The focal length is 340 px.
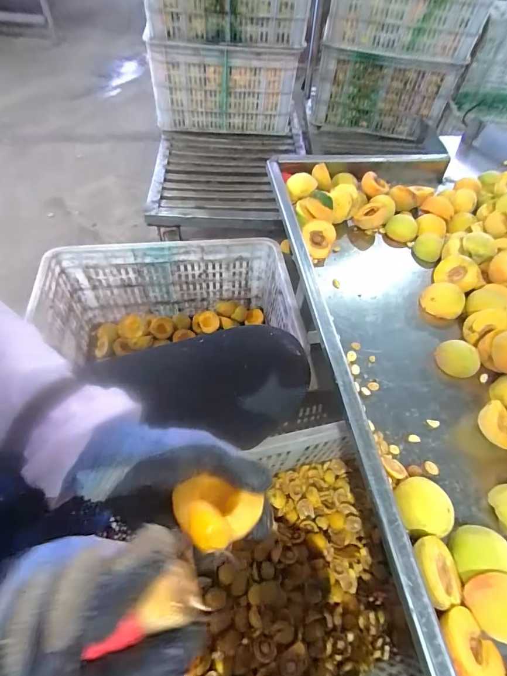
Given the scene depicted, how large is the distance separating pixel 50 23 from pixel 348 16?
5.770 ft

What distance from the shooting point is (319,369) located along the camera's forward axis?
87.6 cm

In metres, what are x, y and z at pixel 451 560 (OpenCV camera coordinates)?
(0.197, 0.222, 0.337)

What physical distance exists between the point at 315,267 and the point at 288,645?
59.0 centimetres

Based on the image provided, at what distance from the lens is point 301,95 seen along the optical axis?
1.556 metres

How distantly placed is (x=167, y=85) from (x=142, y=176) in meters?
0.383

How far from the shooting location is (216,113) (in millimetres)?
1247

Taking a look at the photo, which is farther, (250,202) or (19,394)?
(250,202)

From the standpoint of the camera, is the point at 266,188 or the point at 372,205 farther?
the point at 266,188

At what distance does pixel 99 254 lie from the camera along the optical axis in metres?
0.768

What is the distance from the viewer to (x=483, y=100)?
129.7 centimetres

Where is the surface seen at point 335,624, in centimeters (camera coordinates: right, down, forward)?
(13.0, 45.6, 53.8)

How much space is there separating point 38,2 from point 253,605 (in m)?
2.791

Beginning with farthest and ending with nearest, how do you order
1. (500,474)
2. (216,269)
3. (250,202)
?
(250,202) → (216,269) → (500,474)

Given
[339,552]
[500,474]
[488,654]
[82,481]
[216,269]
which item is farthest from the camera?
[216,269]

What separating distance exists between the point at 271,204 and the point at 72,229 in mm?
706

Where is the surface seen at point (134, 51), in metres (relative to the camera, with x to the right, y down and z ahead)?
(-0.725, -1.739, 2.056)

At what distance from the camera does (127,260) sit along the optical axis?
0.800 meters

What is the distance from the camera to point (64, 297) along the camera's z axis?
79.2 centimetres

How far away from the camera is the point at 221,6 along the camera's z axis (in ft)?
3.201

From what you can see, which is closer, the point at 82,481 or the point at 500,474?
the point at 82,481

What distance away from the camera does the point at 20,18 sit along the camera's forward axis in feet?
6.295

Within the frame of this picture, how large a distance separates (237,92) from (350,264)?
96.2 centimetres
